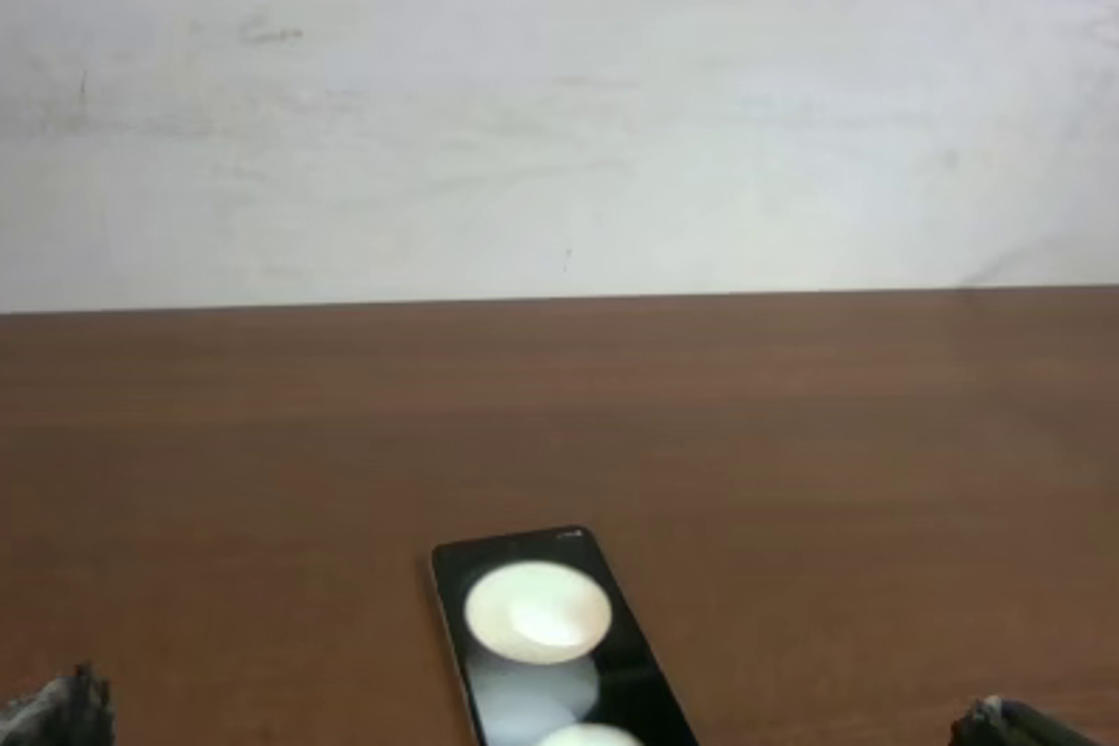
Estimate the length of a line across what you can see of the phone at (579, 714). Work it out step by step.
True span ~ 7.0 cm
Edges: (478, 741), (670, 690)
Span in the image = sqrt((670 - 478)**2 + (741 - 690)**2) = 199 px
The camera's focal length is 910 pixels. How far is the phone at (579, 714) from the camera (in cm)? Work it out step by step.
Distance from the camera = focal length * true span / span in the image = 910 * 7.0 / 199 = 32.0 cm
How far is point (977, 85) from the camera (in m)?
0.610
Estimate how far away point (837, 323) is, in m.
0.616
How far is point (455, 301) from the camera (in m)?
0.626
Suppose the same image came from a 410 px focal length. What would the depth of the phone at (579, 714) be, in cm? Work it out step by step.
Distance from the camera = focal length * true span / span in the image = 410 * 7.0 / 199 = 14.4 cm
